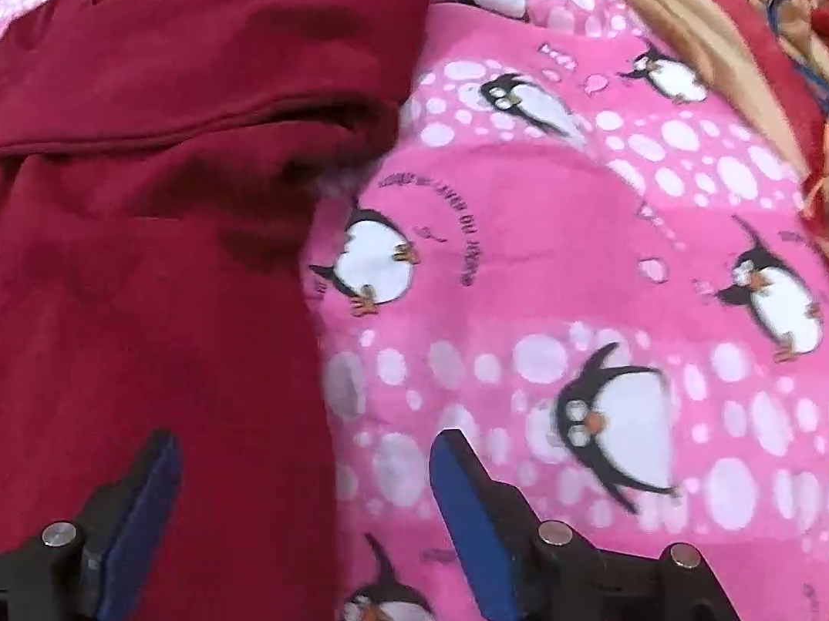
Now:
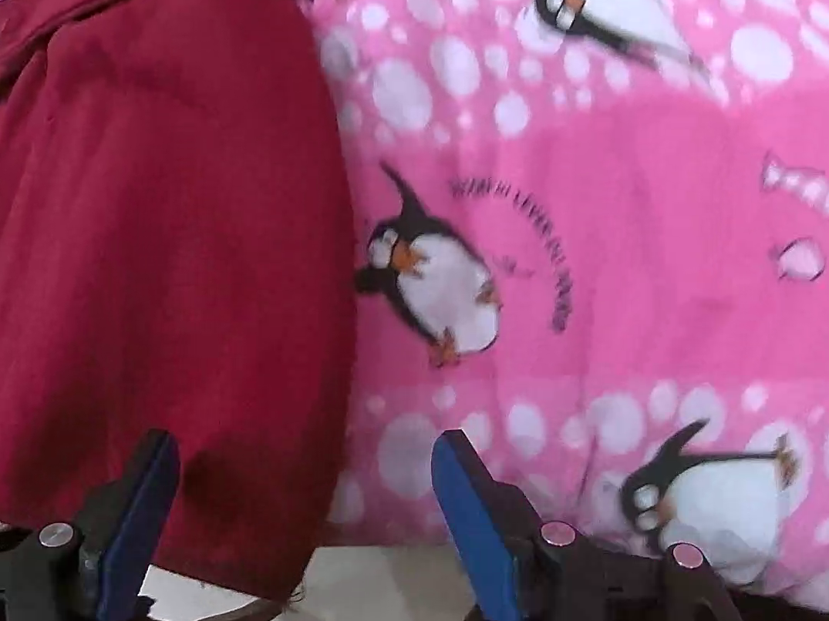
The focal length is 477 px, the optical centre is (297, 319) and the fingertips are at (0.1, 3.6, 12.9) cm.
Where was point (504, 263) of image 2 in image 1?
out of view
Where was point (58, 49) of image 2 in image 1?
[23, 191]
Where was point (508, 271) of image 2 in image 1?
out of view
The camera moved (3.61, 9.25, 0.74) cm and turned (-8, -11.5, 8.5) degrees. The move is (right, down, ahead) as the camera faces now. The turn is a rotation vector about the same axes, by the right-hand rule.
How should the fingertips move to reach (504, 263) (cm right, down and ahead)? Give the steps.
In image 1: out of view, so can't triangulate
Depth ≈ 12.6 cm
Right of the camera ≈ 5.9 cm
Down from the camera ≈ -1.6 cm
Offset = (right, down, depth) - fingertips = (5.9, -1.6, 12.6) - (0.1, 3.6, 12.9) = (5.8, -5.2, -0.3) cm
If I closed now, would that point be between the fingertips? no
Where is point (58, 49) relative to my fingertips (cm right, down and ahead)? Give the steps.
In image 1: (23, 191)
Lens distortion: too large to triangulate
Depth ≈ 22.4 cm
Right of the camera ≈ -14.3 cm
Down from the camera ≈ -16.1 cm
Offset = (right, down, depth) - fingertips = (-14.3, -16.1, 22.4) - (0.1, 3.6, 12.9) = (-14.4, -19.7, 9.5) cm
If I closed now, would that point be between the fingertips? no
